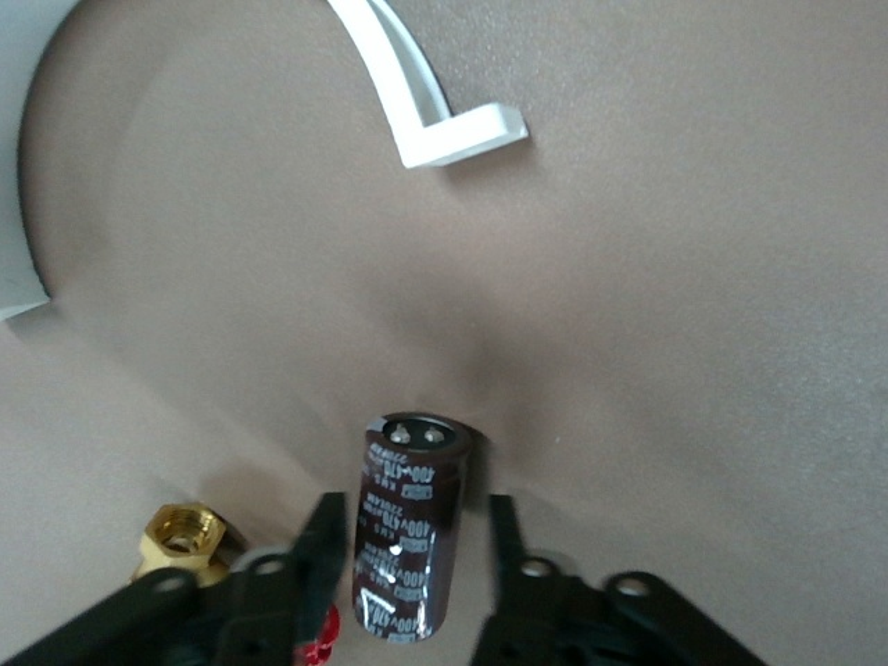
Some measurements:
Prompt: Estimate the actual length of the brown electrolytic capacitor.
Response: At full length, the brown electrolytic capacitor measures close to 66 mm.

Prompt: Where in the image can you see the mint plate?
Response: This image doesn't seem to have a mint plate in it.

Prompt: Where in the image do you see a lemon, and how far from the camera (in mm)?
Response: I can't spot any lemon.

